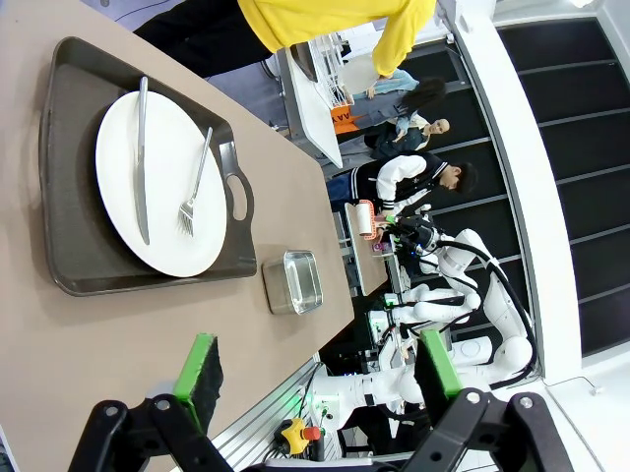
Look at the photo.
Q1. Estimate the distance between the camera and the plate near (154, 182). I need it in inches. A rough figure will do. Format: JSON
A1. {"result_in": 17}

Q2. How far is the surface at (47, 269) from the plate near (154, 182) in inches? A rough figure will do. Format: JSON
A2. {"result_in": 7}

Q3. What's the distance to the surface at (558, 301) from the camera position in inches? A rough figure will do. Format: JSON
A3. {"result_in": 151}

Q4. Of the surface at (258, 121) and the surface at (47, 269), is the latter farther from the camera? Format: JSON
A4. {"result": false}

